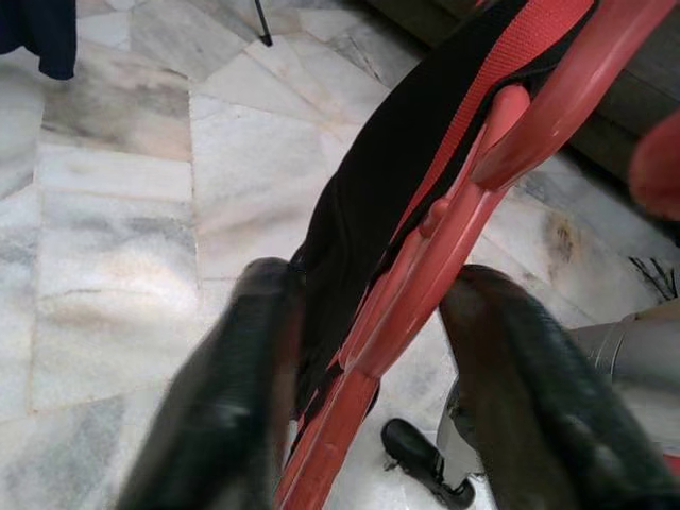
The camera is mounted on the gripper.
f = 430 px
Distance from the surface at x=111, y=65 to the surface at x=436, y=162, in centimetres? ~122.4 cm
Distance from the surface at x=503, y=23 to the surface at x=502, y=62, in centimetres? ~0.7 cm
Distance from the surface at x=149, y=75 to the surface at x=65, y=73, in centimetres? ~20.1 cm
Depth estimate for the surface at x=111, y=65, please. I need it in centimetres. ~106.2 cm
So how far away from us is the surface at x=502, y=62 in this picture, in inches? ~3.2 in
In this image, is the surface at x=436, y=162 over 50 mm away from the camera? yes
